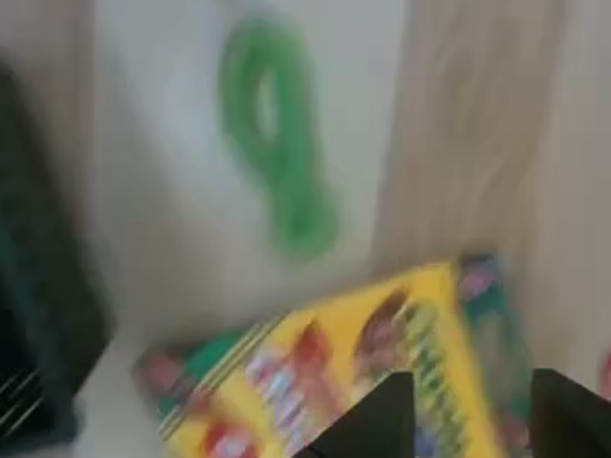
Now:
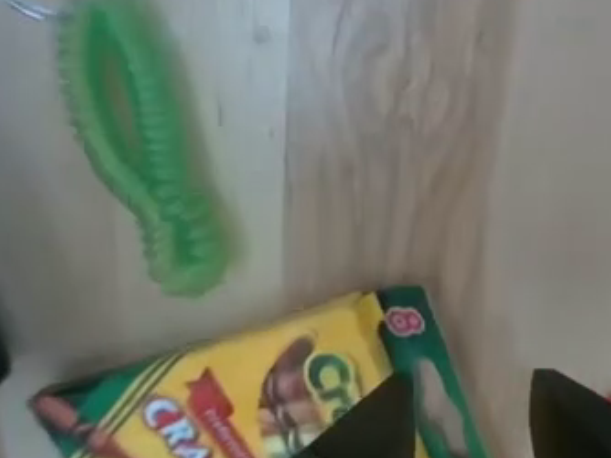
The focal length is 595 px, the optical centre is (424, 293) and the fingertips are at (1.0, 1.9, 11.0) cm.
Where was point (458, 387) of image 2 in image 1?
[515, 335]
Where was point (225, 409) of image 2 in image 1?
[321, 360]
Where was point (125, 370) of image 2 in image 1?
[231, 331]
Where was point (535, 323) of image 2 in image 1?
[571, 284]
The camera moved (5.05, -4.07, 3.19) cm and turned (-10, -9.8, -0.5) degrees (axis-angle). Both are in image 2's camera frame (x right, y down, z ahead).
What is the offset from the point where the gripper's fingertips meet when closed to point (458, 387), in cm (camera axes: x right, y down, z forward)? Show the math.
Match in image 1: (515, 335)
Lens distortion: small
Corrected for the turn = (515, 335) rotated by (10, 9.8, 0.5) degrees = (624, 231)
Parallax in x = 624 − 458 = 166 px
Pixels from centre = 624 − 424 = 200 px
Depth = (focal length × move right − pixels from centre × move ahead) / parallax = (595 × 5.05 − 200 × 3.19) / 166 = (3004.75 − 638) / 166 = 2366.75 / 166 = 14.3 cm
Right of the camera = (x − centre x) × depth / focal length = (458 − 424) × 14.3 / 595 = 0.8 cm
Down from the camera = (y − centre y) × depth / focal length = (387 − 293) × 14.3 / 595 = 2.3 cm
From the fingertips = (right, down, depth) − fingertips = (0.8, 2.3, 14.3) − (1.0, 1.9, 11.0) = (-0.2, 0.4, 3.3) cm
Between the fingers? no
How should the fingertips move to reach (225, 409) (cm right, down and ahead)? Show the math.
Match in image 1: (321, 360)
Lens distortion: small
Corrected for the turn = (321, 360) rotated by (10, 9.8, 0.5) degrees = (424, 255)
Parallax in x = 424 − 225 = 199 px
Pixels from centre = 424 − 424 = 0 px
Depth = (focal length × move right − pixels from centre × move ahead) / parallax = (595 × 5.05 − 0 × 3.19) / 199 = (3004.75 − 0) / 199 = 3004.75 / 199 = 15.1 cm
Right of the camera = (x − centre x) × depth / focal length = (225 − 424) × 15.1 / 595 = -5.1 cm
Down from the camera = (y − centre y) × depth / focal length = (409 − 293) × 15.1 / 595 = 2.9 cm
From the fingertips = (right, down, depth) − fingertips = (-5.1, 2.9, 15.1) − (1.0, 1.9, 11.0) = (-6.1, 1.0, 4.1) cm
Between the fingers? no
